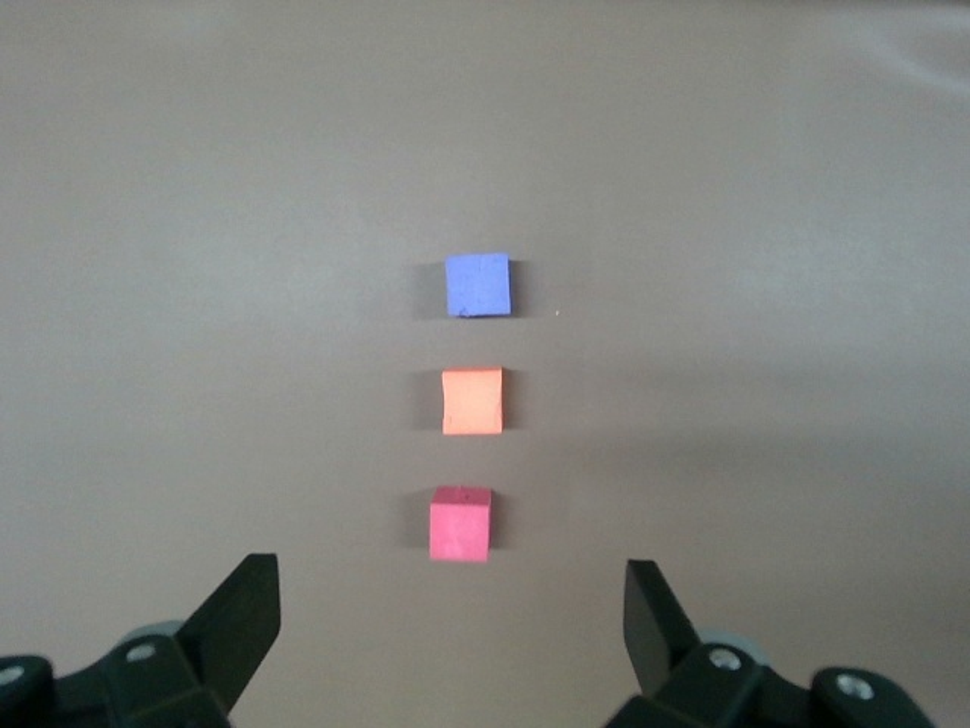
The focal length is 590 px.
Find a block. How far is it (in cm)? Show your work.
Pixel: (459, 507)
Edges: (458, 561), (461, 486)
Apparent size = √((461 − 458)² + (561 − 486)²) = 75 px
True size ≈ 7.8 cm
Distance = focal length × true size / apparent size = 590 × 7.8 / 75 = 61.4 cm
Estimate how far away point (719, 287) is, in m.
0.624
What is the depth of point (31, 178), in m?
0.633
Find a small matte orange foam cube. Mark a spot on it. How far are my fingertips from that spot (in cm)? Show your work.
Where the fingertips would meet: pixel (452, 592), depth ≈ 16.4 cm
Small matte orange foam cube: pixel (473, 390), depth ≈ 58.2 cm
Forward = object depth − fingertip depth = 58.2 − 16.4 = 41.8 cm
Right of the fingertips ≈ -0.6 cm
Down from the fingertips ≈ -4.2 cm
Distance = √(forward² + right² + down²) = √(41.8² + (-0.6)² + (-4.2)²) = 42.0 cm
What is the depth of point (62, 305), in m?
0.646
